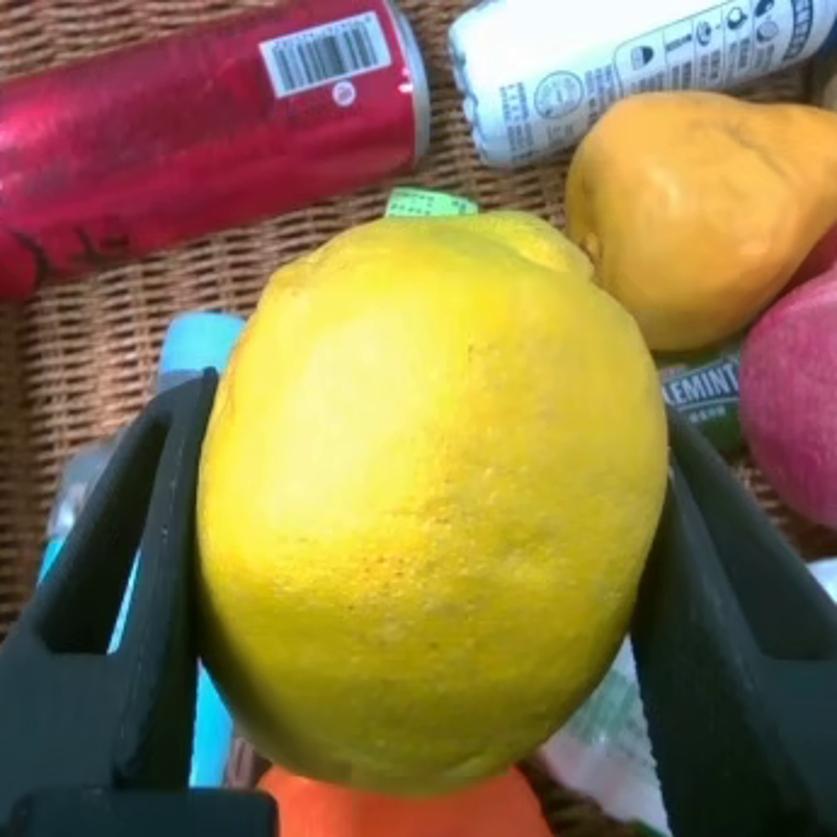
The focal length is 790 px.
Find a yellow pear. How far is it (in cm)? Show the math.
Location: (714, 207)
Endpoints: (607, 113), (795, 274)
Apparent size = sqrt((795 - 607)**2 + (274 - 113)**2) = 248 px
True size ~ 6.6 cm
Depth = focal length * true size / apparent size = 790 * 6.6 / 248 = 21.0 cm
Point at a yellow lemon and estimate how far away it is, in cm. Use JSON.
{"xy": [425, 508], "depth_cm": 8.7}
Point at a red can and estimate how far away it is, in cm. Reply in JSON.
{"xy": [144, 146], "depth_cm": 21.9}
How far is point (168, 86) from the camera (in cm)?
21.7
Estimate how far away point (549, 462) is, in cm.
8.9
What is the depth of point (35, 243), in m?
0.223
